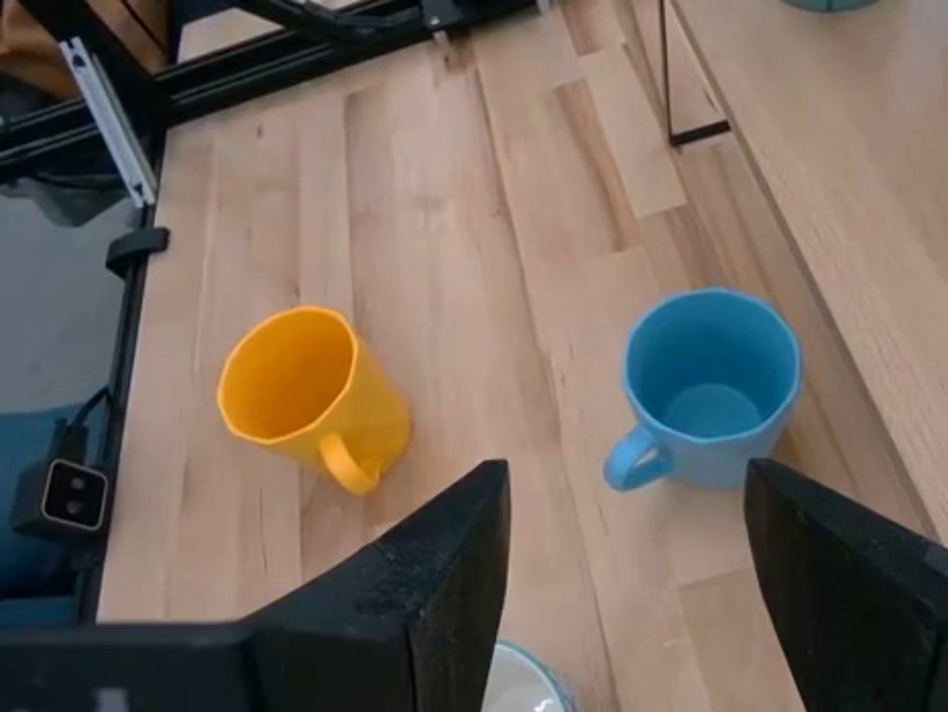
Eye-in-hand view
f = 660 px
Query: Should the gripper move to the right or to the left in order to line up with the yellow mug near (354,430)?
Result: left
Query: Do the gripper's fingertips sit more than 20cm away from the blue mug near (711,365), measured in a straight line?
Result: yes
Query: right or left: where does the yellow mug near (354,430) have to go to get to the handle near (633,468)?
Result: right
